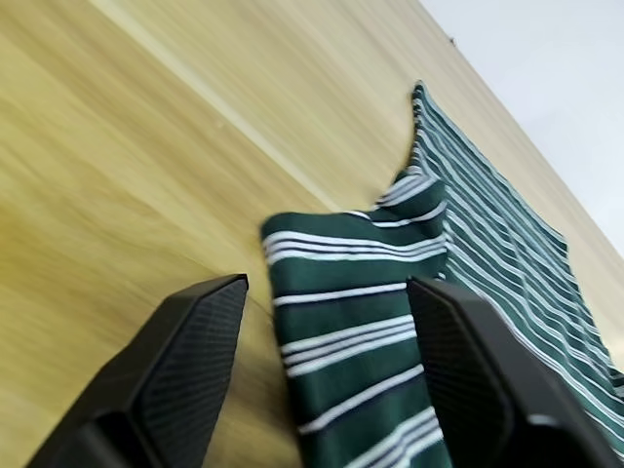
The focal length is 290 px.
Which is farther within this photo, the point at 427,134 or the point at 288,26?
the point at 427,134

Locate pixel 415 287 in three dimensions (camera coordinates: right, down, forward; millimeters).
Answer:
(32, 11, 95)

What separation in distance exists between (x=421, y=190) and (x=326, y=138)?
67mm

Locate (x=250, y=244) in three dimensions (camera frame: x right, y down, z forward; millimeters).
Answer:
(-26, -4, 114)

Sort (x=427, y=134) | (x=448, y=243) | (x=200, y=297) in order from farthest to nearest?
(x=427, y=134), (x=448, y=243), (x=200, y=297)

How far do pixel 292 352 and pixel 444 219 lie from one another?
5.30 inches

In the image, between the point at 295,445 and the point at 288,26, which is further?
the point at 288,26

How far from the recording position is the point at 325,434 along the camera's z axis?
9.4 centimetres

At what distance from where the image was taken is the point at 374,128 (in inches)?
8.74

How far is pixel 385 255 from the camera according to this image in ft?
0.49

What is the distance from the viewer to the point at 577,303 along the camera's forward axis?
333mm

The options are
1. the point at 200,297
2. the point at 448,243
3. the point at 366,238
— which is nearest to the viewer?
the point at 200,297

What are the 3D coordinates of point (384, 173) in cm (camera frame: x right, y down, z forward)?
(4.6, -5.5, 20.0)

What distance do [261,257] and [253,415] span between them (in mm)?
53

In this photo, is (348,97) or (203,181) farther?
(348,97)

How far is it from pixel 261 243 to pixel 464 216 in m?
0.19

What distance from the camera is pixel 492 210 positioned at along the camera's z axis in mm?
290

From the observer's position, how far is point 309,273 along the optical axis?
11.8 cm

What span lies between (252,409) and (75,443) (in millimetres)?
52

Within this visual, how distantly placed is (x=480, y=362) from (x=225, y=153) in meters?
0.12

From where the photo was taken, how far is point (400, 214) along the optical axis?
0.573 ft

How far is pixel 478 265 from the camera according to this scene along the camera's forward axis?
214 mm

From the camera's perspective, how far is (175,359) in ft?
0.19
